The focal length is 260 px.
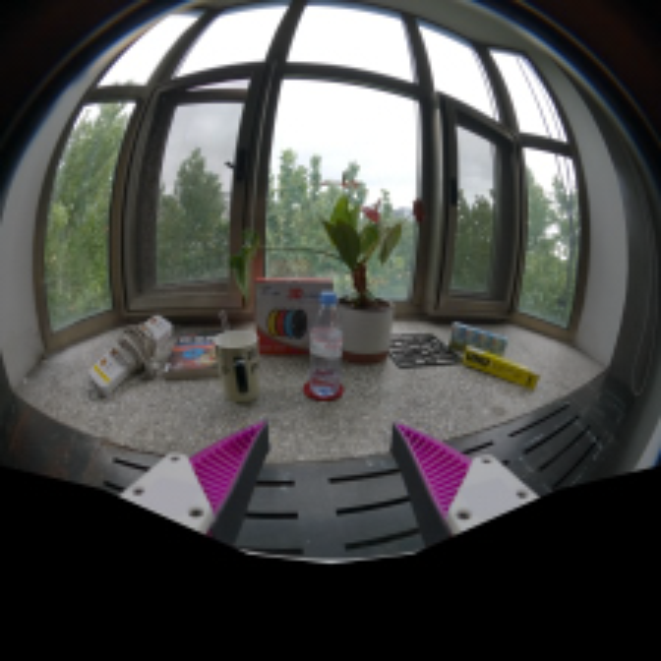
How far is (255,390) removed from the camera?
50.4 cm

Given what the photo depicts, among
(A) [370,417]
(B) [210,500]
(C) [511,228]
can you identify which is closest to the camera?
(B) [210,500]

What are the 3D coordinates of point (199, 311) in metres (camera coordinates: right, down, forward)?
(-0.496, -0.069, 0.883)

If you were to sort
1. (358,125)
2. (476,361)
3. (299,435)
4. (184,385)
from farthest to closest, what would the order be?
(358,125), (476,361), (184,385), (299,435)

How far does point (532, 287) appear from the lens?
111.6cm

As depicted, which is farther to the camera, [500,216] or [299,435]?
[500,216]

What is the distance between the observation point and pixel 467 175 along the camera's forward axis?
0.927m

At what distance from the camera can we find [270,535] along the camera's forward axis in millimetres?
232

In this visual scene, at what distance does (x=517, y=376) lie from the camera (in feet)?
1.928

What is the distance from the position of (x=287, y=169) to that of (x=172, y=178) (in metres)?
0.480

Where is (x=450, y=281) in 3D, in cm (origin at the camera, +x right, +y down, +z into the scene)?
(50.5, -20.3, 100.1)

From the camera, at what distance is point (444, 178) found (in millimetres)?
844

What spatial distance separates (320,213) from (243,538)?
3.325ft

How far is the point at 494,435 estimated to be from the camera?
0.407 m

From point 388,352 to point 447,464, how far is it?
643 mm

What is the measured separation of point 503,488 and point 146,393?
64.4cm

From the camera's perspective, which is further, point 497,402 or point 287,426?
point 497,402

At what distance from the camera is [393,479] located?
334 mm

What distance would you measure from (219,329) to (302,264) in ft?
1.351

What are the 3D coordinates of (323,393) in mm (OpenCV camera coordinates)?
(-16, 136, 535)

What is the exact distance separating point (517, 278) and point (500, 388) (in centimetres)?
88.2

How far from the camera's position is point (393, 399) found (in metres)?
0.543
